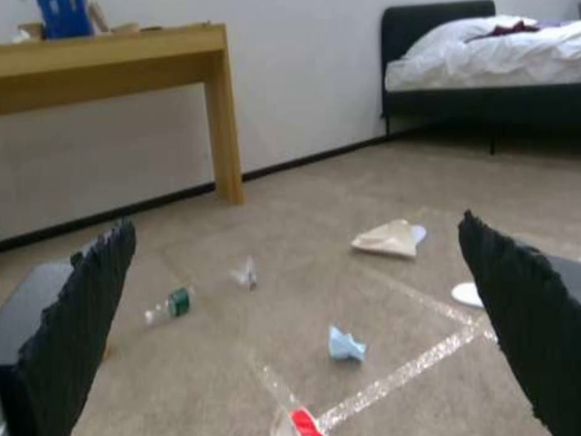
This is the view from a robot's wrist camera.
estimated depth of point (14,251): 209.2 cm.
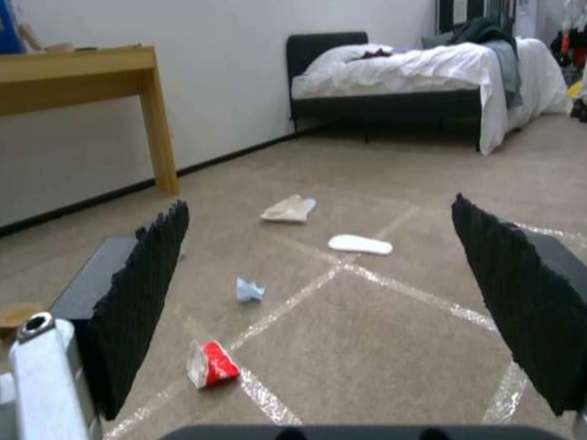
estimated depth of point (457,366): 78.0 cm.
